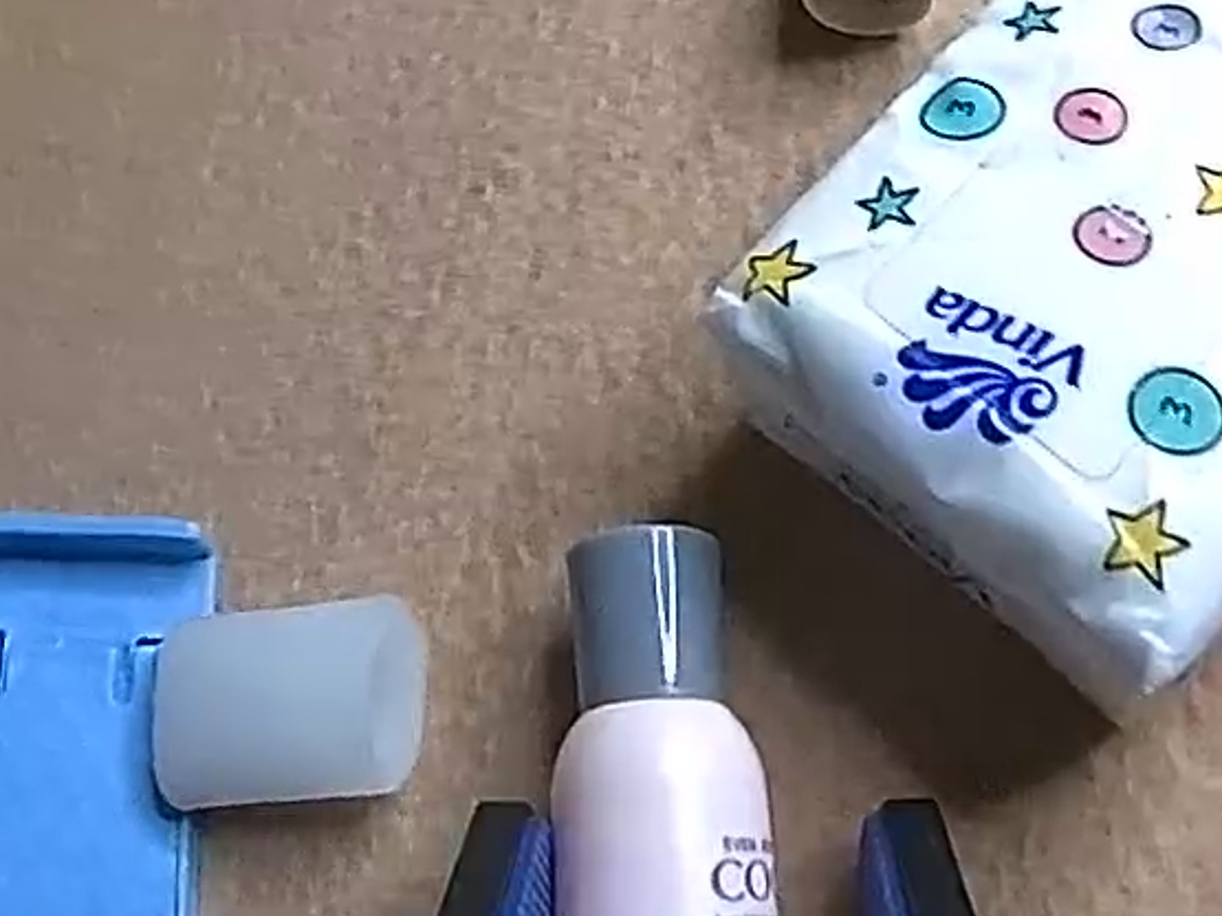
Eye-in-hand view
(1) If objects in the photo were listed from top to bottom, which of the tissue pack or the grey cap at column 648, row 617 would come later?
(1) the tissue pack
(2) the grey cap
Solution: 2
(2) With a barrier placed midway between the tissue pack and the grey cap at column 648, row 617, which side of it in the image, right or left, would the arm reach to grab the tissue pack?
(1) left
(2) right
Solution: 2
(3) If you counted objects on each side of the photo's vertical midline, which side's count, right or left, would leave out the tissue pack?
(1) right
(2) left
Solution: 2
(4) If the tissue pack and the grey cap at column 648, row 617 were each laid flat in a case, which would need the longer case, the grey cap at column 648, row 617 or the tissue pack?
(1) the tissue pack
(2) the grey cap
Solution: 1
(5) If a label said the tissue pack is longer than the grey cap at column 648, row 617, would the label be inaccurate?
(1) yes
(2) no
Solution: 2
